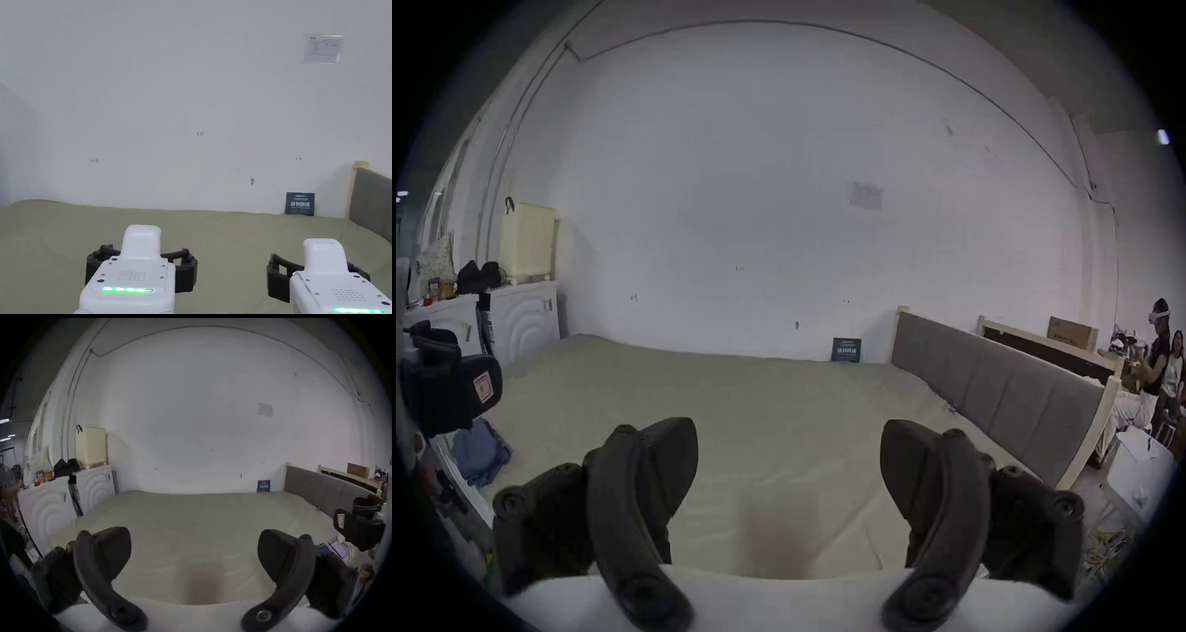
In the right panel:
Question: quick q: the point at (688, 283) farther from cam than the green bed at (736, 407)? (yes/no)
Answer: Yes

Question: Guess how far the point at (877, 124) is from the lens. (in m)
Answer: 1.112 m

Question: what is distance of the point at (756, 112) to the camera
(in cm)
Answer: 104.8 cm

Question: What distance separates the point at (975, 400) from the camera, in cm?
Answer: 61.3 cm

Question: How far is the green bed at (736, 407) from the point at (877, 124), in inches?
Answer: 69.4 in

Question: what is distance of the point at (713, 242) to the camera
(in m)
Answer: 1.183 m

